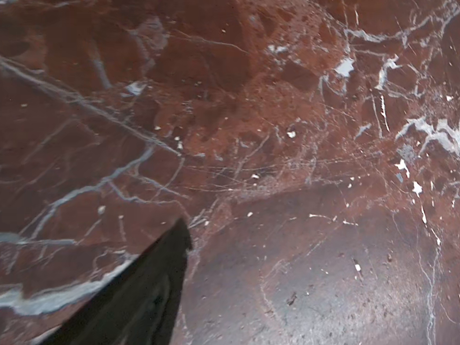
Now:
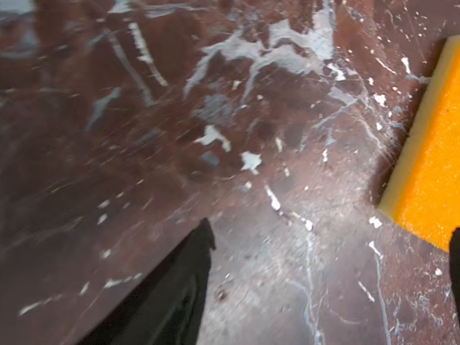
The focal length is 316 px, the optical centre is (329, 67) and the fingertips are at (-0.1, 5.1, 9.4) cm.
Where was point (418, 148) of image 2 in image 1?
out of view
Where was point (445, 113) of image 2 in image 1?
out of view
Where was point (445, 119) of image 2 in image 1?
out of view
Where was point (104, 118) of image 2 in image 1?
[361, 136]
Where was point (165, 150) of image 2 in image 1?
[382, 163]
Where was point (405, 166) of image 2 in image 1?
out of view
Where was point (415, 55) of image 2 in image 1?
out of view
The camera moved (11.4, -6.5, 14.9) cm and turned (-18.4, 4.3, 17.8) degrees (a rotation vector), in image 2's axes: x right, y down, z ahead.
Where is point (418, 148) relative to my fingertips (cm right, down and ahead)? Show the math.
Same point in image 1: out of view, so can't triangulate
Depth by eye ≈ 18.2 cm
Right of the camera ≈ 5.1 cm
Down from the camera ≈ 4.4 cm
From the fingertips = (right, down, depth) − fingertips = (5.1, 4.4, 18.2) − (-0.1, 5.1, 9.4) = (5.2, -0.7, 8.8) cm
Would the fingertips close on that exact spot? no
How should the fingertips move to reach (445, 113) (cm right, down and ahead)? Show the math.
Same point in image 1: out of view, so can't triangulate
Depth by eye ≈ 18.6 cm
Right of the camera ≈ 6.8 cm
Down from the camera ≈ 2.5 cm
From the fingertips = (right, down, depth) − fingertips = (6.8, 2.5, 18.6) − (-0.1, 5.1, 9.4) = (6.9, -2.6, 9.2) cm
Would the fingertips close on that exact spot? no
